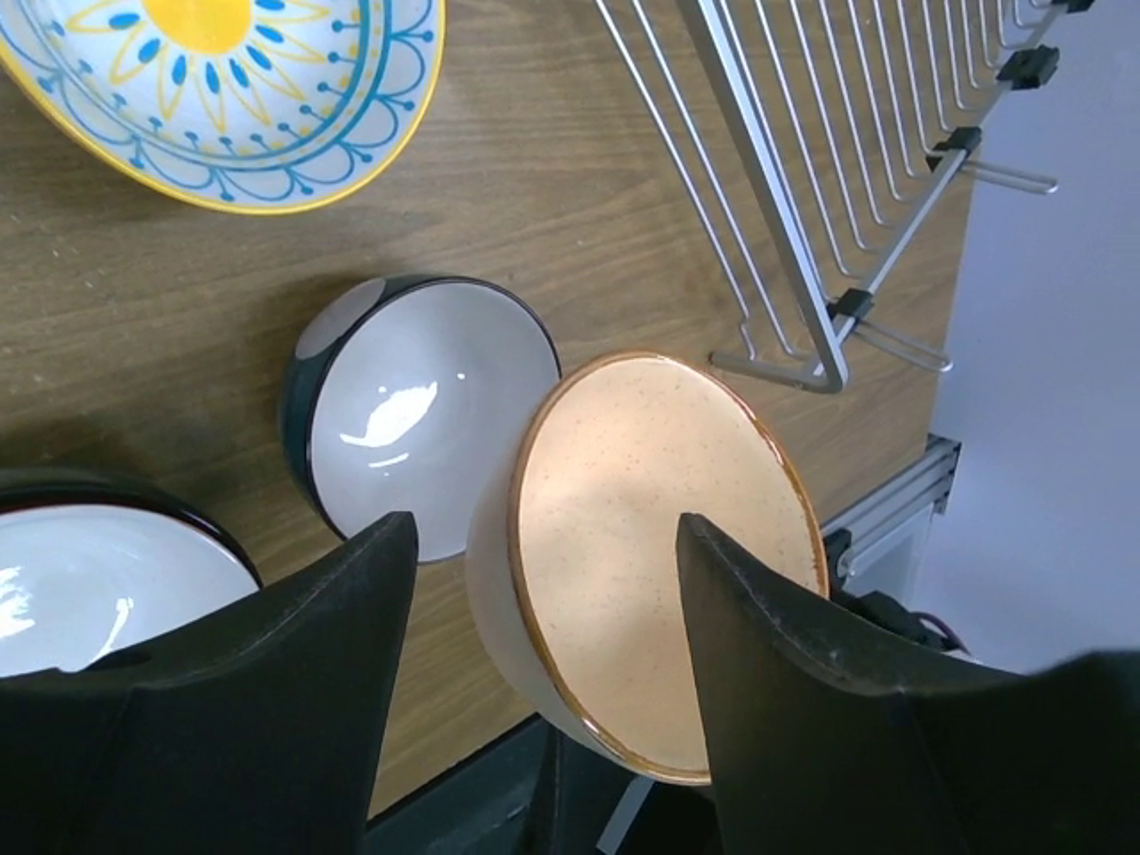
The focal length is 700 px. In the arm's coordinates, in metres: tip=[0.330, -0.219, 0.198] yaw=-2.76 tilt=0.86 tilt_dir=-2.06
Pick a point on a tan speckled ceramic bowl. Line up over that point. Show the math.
Tan speckled ceramic bowl: pixel (638, 440)
Going straight down, the gripper lands at: (507, 502)
Gap right in the image ≈ 0.054 m
Gap up in the image ≈ -0.002 m
Image right, in the arm's axes = (cos(yaw), sin(yaw)) = (cos(-2.76), sin(-2.76)) = (-0.928, -0.372)
Image up, in the arm's axes = (-sin(yaw), cos(yaw)) = (0.372, -0.928)
Move = gap right × image right + gap up × image up = 0.054 × (-0.928, -0.372) + (-0.002) × (0.372, -0.928) = (-0.051, -0.018) m
New position = tip + move = (0.330, -0.219) + (-0.051, -0.018) = (0.279, -0.237) m
Length of the move = √((-0.051)² + (-0.018)²) = 0.054 m
Lined up before moving (within 0.02 m)? 0.054 ≥ 0.02, so no
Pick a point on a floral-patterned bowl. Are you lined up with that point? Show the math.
Floral-patterned bowl: pixel (239, 105)
Going straight down, the gripper lands at: (507, 502)
Gap right in the image ≈ -0.001 m
Gap up in the image ≈ 0.091 m
Image right, in the arm's axes = (cos(yaw), sin(yaw)) = (cos(-2.76), sin(-2.76)) = (-0.928, -0.372)
Image up, in the arm's axes = (-sin(yaw), cos(yaw)) = (0.372, -0.928)
Move = gap right × image right + gap up × image up = -0.001 × (-0.928, -0.372) + 0.091 × (0.372, -0.928) = (0.035, -0.084) m
New position = tip + move = (0.330, -0.219) + (0.035, -0.084) = (0.365, -0.303) m
Length of the move = √(0.035² + (-0.084)²) = 0.091 m
Lined up (within 0.02 m)? 0.091 ≥ 0.02, so no
